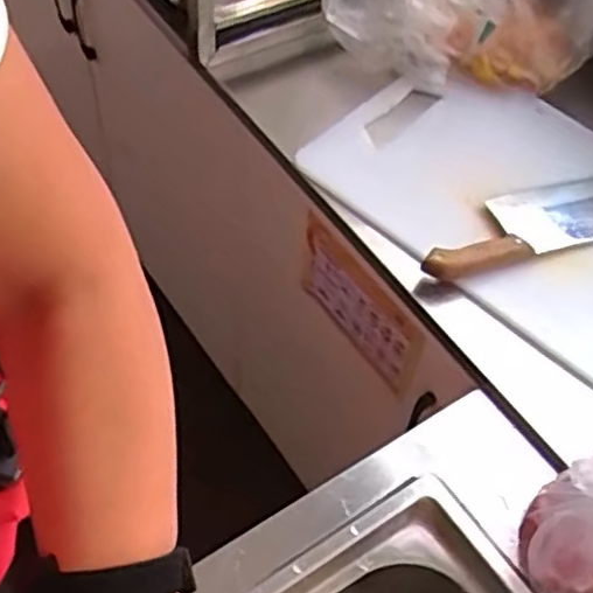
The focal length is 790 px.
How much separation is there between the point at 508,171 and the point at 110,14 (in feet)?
1.91

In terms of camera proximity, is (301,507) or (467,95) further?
(467,95)

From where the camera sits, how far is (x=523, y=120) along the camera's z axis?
960 millimetres

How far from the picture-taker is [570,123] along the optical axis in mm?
948

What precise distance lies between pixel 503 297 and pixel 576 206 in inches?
6.37

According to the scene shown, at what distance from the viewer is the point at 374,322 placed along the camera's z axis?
0.88m

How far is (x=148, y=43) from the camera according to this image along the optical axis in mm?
1066

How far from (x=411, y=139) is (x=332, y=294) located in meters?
0.20

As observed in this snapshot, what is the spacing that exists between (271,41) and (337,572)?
26.20 inches

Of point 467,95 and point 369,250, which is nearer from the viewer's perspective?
point 369,250

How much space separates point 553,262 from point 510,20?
285 millimetres

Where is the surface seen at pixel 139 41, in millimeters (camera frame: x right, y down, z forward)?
(-206, -332, 1083)

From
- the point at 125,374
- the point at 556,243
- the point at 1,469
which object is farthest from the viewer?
the point at 556,243

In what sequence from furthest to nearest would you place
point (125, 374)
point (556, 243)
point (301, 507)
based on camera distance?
1. point (556, 243)
2. point (301, 507)
3. point (125, 374)

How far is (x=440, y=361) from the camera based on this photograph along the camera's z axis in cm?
78.3

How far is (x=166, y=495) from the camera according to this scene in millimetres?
356

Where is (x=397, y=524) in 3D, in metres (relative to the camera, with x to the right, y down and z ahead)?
(0.087, 0.196, 0.659)

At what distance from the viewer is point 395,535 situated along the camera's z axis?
65.8 centimetres

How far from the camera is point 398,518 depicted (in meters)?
0.66

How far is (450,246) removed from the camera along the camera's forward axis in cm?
79.5

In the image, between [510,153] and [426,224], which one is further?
[510,153]

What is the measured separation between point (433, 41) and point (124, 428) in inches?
27.86

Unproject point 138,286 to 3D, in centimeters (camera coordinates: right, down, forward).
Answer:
(-7.2, -0.4, 36.0)
